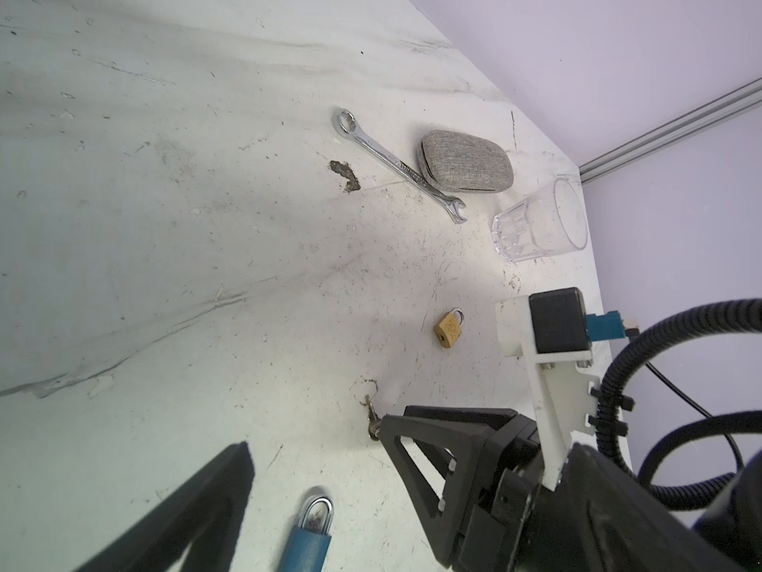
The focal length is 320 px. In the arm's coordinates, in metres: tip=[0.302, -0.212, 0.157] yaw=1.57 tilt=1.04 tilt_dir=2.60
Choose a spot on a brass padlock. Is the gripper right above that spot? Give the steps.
Brass padlock: at (448, 330)
Going straight down, the gripper lands at: (253, 441)
Error right in the picture: about 0.158 m
Error up in the picture: about 0.083 m
Picture right, in the arm's axes = (cos(yaw), sin(yaw)) = (cos(1.57), sin(1.57)) = (0.001, 1.000)
Picture up, in the arm's axes = (-sin(yaw), cos(yaw)) = (-1.000, 0.001)
Move = error right * picture right + error up * picture up = 0.158 * (0.001, 1.000) + 0.083 * (-1.000, 0.001) = (-0.083, 0.158) m
Goal = tip + move = (0.302, -0.212) + (-0.083, 0.158) = (0.219, -0.054) m
Length of the move = sqrt((-0.083)^2 + 0.158^2) = 0.178 m
Lined up (within 0.02 m)? 0.178 >= 0.02, so no
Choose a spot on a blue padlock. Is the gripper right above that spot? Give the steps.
Blue padlock: at (308, 543)
Going straight down, the gripper lands at: (253, 441)
Error right in the picture: about 0.036 m
Error up in the picture: about -0.052 m
Picture right, in the arm's axes = (cos(yaw), sin(yaw)) = (cos(1.57), sin(1.57)) = (0.001, 1.000)
Picture up, in the arm's axes = (-sin(yaw), cos(yaw)) = (-1.000, 0.001)
Move = error right * picture right + error up * picture up = 0.036 * (0.001, 1.000) + (-0.052) * (-1.000, 0.001) = (0.052, 0.036) m
Goal = tip + move = (0.302, -0.212) + (0.052, 0.036) = (0.354, -0.176) m
Length of the move = sqrt(0.052^2 + 0.036^2) = 0.063 m
Lined up (within 0.02 m)? 0.063 >= 0.02, so no
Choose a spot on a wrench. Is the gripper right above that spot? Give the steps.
Wrench: at (346, 124)
Going straight down, the gripper lands at: (253, 441)
Error right in the picture: about 0.035 m
Error up in the picture: about 0.241 m
Picture right, in the arm's axes = (cos(yaw), sin(yaw)) = (cos(1.57), sin(1.57)) = (0.001, 1.000)
Picture up, in the arm's axes = (-sin(yaw), cos(yaw)) = (-1.000, 0.001)
Move = error right * picture right + error up * picture up = 0.035 * (0.001, 1.000) + 0.241 * (-1.000, 0.001) = (-0.241, 0.035) m
Goal = tip + move = (0.302, -0.212) + (-0.241, 0.035) = (0.061, -0.177) m
Length of the move = sqrt((-0.241)^2 + 0.035^2) = 0.244 m
Lined up (within 0.02 m)? 0.244 >= 0.02, so no
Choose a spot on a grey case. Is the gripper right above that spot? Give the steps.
Grey case: at (464, 163)
Going straight down, the gripper lands at: (253, 441)
Error right in the picture: about 0.158 m
Error up in the picture: about 0.247 m
Picture right, in the arm's axes = (cos(yaw), sin(yaw)) = (cos(1.57), sin(1.57)) = (0.001, 1.000)
Picture up, in the arm's axes = (-sin(yaw), cos(yaw)) = (-1.000, 0.001)
Move = error right * picture right + error up * picture up = 0.158 * (0.001, 1.000) + 0.247 * (-1.000, 0.001) = (-0.247, 0.158) m
Goal = tip + move = (0.302, -0.212) + (-0.247, 0.158) = (0.055, -0.054) m
Length of the move = sqrt((-0.247)^2 + 0.158^2) = 0.293 m
Lined up (within 0.02 m)? 0.293 >= 0.02, so no
